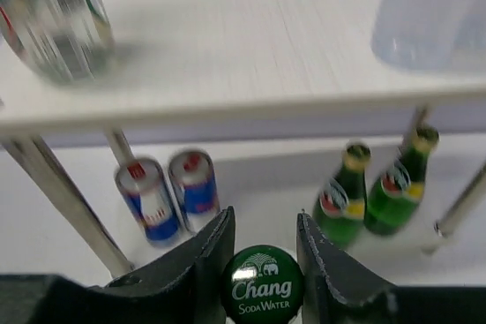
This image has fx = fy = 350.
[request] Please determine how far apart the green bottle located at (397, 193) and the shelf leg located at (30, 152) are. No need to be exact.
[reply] 37 centimetres.
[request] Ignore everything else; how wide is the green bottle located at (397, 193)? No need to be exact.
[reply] 5 centimetres.
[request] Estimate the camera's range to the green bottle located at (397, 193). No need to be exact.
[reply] 42 centimetres.
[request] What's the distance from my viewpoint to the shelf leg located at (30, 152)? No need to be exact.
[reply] 26 centimetres.
